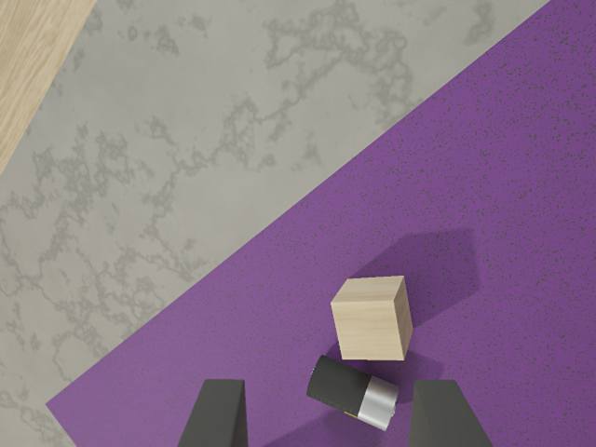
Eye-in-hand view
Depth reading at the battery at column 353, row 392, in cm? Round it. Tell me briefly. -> Somewhere near 26 cm.
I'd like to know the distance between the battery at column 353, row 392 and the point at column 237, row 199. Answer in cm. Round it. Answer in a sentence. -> My estimate is 13 cm.
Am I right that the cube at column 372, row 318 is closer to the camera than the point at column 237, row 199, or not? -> yep
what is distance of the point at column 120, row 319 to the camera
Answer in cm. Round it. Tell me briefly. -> Estimated at 35 cm.
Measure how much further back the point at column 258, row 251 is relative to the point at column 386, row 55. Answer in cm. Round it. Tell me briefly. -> By about 6 cm.
